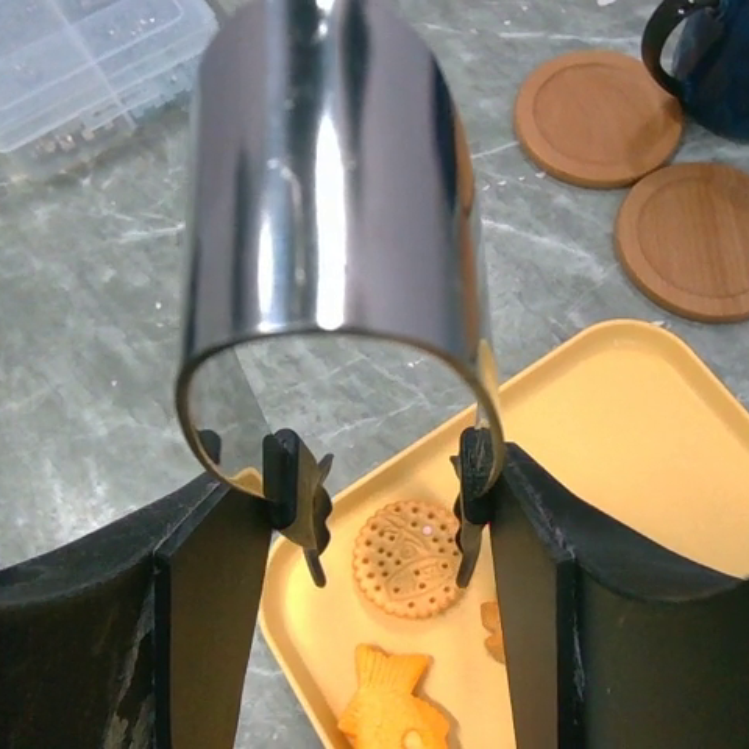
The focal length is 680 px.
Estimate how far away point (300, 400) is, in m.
0.320
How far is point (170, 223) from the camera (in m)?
0.360
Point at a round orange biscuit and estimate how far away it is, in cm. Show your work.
Location: (408, 557)
Edge pixels: (402, 498), (410, 618)
Apparent size = √((410 - 402)² + (618 - 498)²) = 120 px
True size ≈ 4.9 cm
Distance = focal length · true size / apparent size = 680 · 4.9 / 120 = 27.8 cm
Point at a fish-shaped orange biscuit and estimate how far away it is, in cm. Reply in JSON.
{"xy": [389, 701], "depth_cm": 25.6}
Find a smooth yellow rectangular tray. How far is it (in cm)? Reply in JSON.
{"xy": [624, 422], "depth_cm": 30.6}
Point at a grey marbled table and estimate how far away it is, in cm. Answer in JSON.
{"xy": [49, 312], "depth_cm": 34.4}
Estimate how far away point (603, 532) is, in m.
0.092
